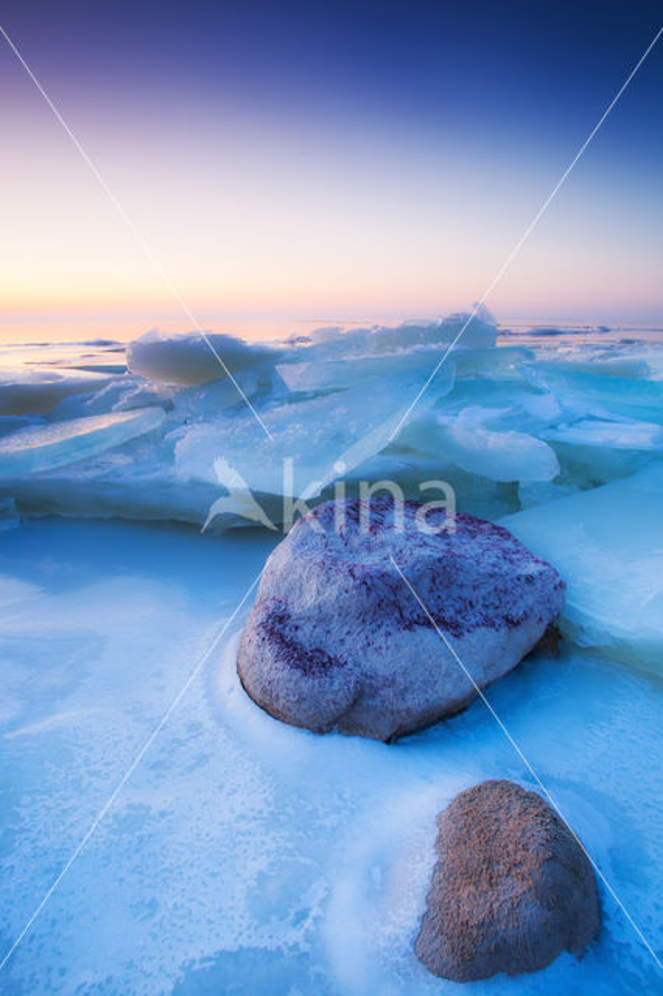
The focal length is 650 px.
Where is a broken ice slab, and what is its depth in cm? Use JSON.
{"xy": [302, 436], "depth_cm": 257.0}
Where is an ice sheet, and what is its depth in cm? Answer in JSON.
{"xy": [192, 357], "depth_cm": 329.0}
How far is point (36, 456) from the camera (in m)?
2.78
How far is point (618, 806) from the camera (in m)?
1.47
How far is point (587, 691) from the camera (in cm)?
179.9
